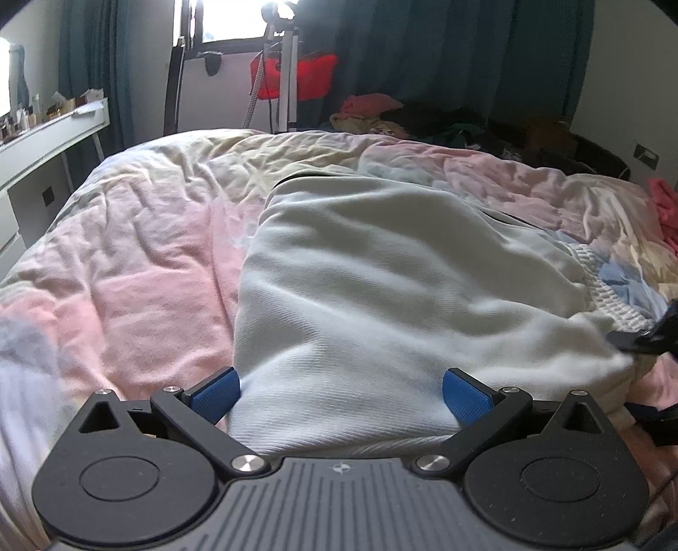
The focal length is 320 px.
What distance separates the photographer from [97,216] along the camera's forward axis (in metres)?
0.305

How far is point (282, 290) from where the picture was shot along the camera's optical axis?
16.6cm

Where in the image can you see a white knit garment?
(382, 271)

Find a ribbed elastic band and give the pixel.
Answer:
(610,293)

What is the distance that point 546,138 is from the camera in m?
1.284

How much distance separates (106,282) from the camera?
242 millimetres

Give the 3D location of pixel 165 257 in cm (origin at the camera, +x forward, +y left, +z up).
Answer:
(28.0, 18.0, 3.9)

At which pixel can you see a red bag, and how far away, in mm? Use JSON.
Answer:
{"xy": [315, 76], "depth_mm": 1015}

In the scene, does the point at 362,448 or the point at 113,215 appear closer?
the point at 362,448

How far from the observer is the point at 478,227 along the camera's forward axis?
0.767ft

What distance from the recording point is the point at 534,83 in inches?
50.96

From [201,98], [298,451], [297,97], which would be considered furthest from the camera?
[201,98]

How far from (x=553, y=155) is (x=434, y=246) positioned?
1.538 m

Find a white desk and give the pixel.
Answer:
(45,140)

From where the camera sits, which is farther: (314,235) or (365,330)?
(314,235)

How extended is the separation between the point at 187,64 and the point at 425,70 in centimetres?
124.4

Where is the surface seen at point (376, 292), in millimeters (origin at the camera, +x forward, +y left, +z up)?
(177, -19, 2)

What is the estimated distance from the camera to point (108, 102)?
1077 mm

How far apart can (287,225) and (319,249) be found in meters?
0.035

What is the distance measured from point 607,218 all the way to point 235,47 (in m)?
1.756

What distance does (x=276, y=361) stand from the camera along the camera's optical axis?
0.140 metres
